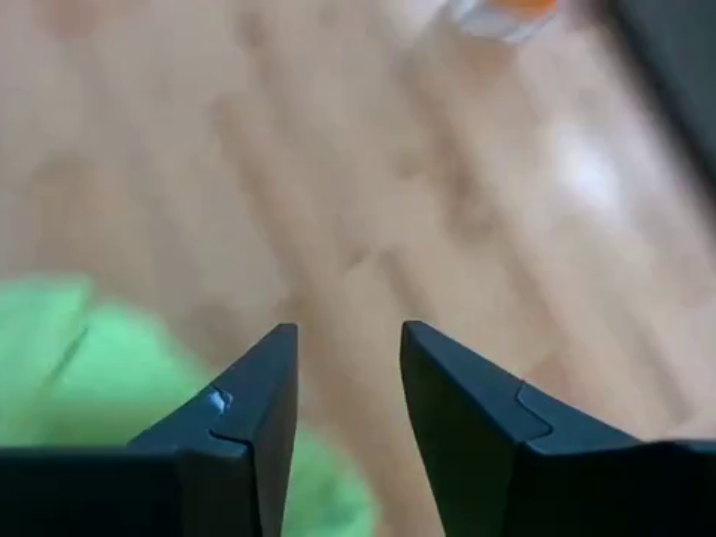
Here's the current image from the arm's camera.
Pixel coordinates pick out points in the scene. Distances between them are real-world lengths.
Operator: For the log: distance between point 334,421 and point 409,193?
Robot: I'd say 0.180 meters.
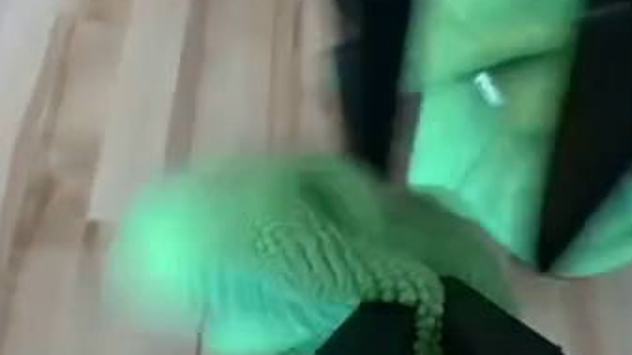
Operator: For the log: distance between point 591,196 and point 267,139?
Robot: I'd say 0.385 meters.
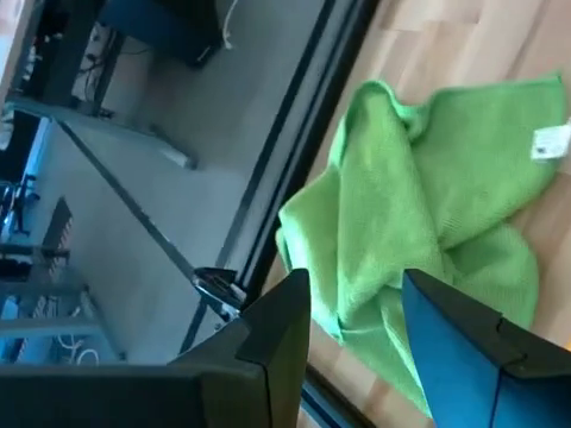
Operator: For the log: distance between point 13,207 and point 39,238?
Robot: I'd say 0.450 meters.
